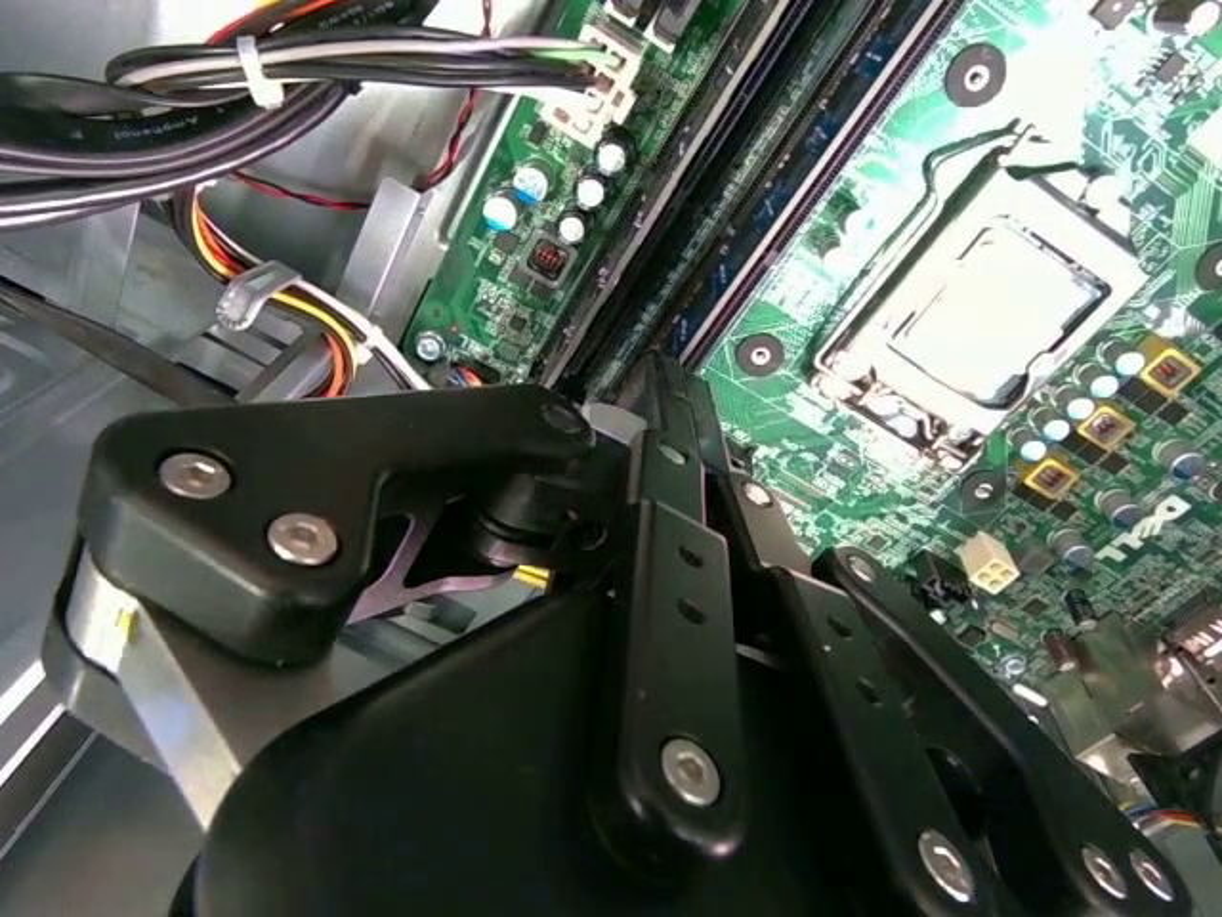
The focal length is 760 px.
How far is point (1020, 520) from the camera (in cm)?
21.3
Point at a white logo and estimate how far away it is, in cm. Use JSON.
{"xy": [1173, 507], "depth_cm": 20.6}
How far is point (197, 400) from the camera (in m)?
0.139
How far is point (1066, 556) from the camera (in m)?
0.210
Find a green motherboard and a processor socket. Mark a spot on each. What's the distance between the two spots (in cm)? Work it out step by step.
Green motherboard: at (1041, 161), depth: about 16.1 cm
Processor socket: at (1003, 276), depth: about 17.2 cm
Difference in the image plane: about 2.2 cm
Depth difference = 17.2 - 16.1 = 1.1 cm
Distance = sqrt(difference in the image plane^2 + depth difference^2) = sqrt(2.2^2 + 1.1^2) = 2.5 cm
